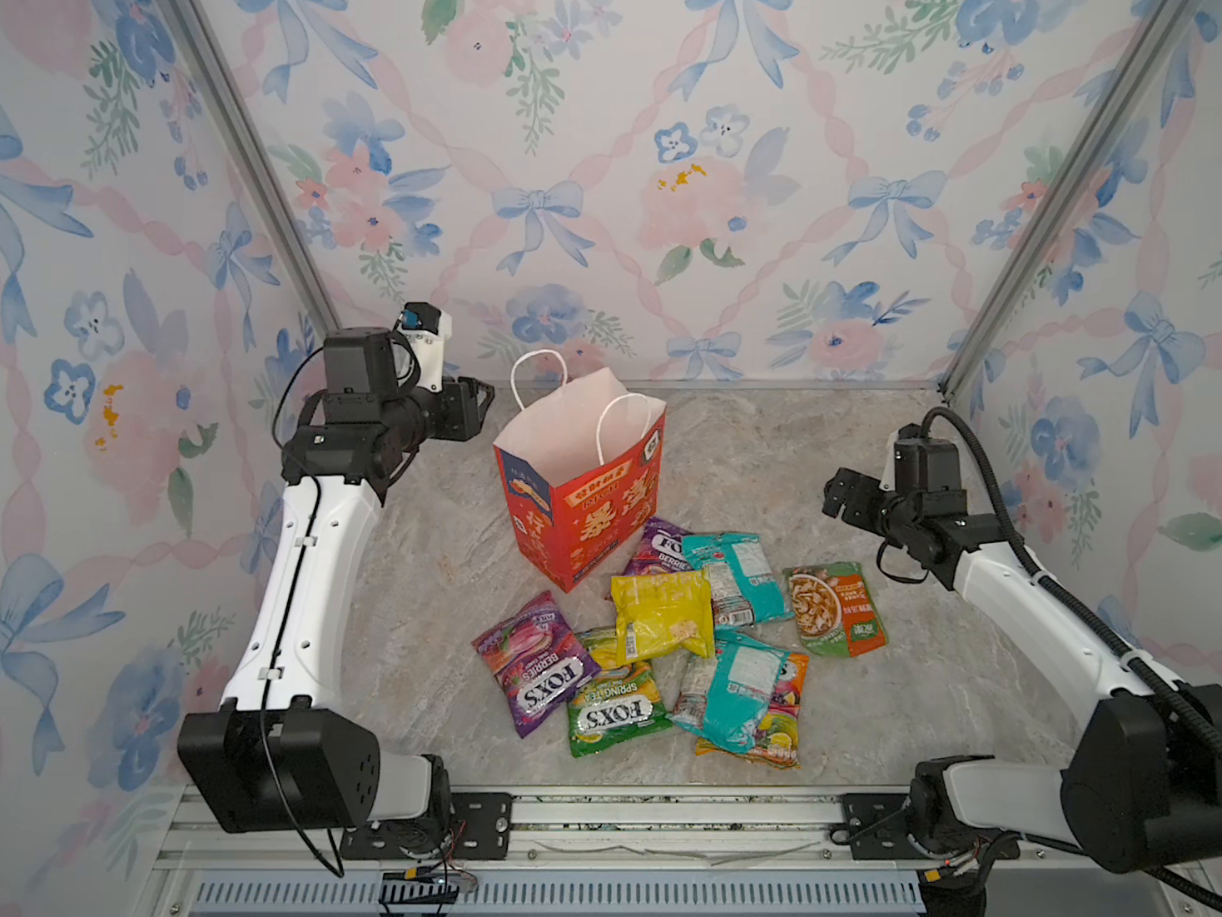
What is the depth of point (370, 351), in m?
0.562
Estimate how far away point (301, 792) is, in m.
0.413
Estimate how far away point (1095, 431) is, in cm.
89.9
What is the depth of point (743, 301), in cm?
113.0
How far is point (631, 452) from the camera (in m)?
0.788
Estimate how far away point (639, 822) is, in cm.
76.9
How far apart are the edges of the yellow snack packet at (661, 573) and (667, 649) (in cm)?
10.8
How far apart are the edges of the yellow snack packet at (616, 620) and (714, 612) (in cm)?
14.1
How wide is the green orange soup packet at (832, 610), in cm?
12.7
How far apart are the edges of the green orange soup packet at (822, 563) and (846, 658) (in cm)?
14.2
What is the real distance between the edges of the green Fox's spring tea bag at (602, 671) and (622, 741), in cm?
9.0
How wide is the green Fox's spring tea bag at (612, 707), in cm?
12.5
